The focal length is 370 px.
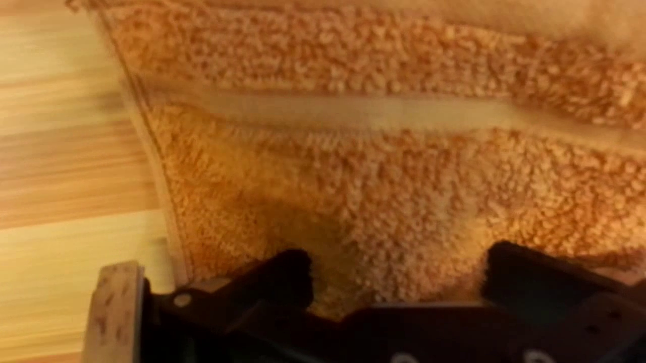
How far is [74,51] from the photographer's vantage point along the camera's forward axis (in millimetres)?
96

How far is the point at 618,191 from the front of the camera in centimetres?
10.8

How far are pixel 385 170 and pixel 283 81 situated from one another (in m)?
0.038

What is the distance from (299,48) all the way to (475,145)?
5.6 cm

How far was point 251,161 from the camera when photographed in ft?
0.355

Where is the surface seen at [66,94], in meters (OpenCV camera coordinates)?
(-0.069, -0.024, 0.100)

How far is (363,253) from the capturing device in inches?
4.62

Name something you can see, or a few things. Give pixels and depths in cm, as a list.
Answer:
- towel [283,161]: 10.7 cm

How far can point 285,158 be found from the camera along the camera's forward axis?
0.351 feet

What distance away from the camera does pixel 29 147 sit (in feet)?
0.349

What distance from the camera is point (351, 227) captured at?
113 millimetres

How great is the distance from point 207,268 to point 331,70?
75 mm

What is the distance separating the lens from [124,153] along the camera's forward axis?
108mm

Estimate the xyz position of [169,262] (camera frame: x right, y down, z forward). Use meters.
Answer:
(-0.051, 0.027, 0.125)
